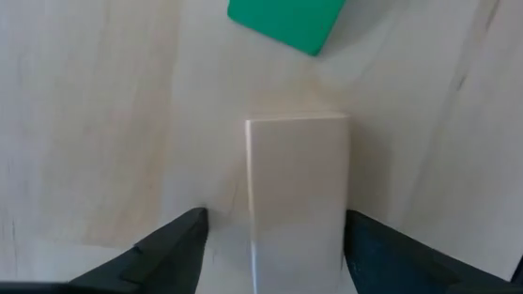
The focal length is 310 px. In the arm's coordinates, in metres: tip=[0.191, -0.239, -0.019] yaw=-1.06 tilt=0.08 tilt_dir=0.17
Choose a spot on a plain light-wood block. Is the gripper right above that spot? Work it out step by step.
Plain light-wood block: at (297, 203)
Going straight down, the gripper lands at: (277, 225)
Error right in the picture ≈ 0.005 m
Error up in the picture ≈ 0.012 m
Picture right, in the arm's axes = (cos(yaw), sin(yaw)) = (cos(-1.06), sin(-1.06)) = (0.489, -0.872)
Picture up, in the arm's axes = (-sin(yaw), cos(yaw)) = (0.872, 0.489)
Move = error right × picture right + error up × picture up = 0.005 × (0.489, -0.872) + 0.012 × (0.872, 0.489) = (0.013, 0.002) m
Target = tip + move = (0.191, -0.239) + (0.013, 0.002) = (0.204, -0.237) m
Distance to move = √(0.013² + 0.002²) = 0.013 m
Lined up (within 0.02 m)? 0.013 < 0.02, so yes
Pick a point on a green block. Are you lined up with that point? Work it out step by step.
Green block: at (287, 22)
Going straight down, the gripper lands at: (277, 225)
Error right in the picture ≈ 0.001 m
Error up in the picture ≈ 0.066 m
Picture right, in the arm's axes = (cos(yaw), sin(yaw)) = (cos(-1.06), sin(-1.06)) = (0.489, -0.872)
Picture up, in the arm's axes = (-sin(yaw), cos(yaw)) = (0.872, 0.489)
Move = error right × picture right + error up × picture up = 0.001 × (0.489, -0.872) + 0.066 × (0.872, 0.489) = (0.058, 0.031) m
Target = tip + move = (0.191, -0.239) + (0.058, 0.031) = (0.249, -0.208) m
Distance to move = √(0.058² + 0.031²) = 0.066 m
Lined up (within 0.02 m)? 0.066 ≥ 0.02, so no
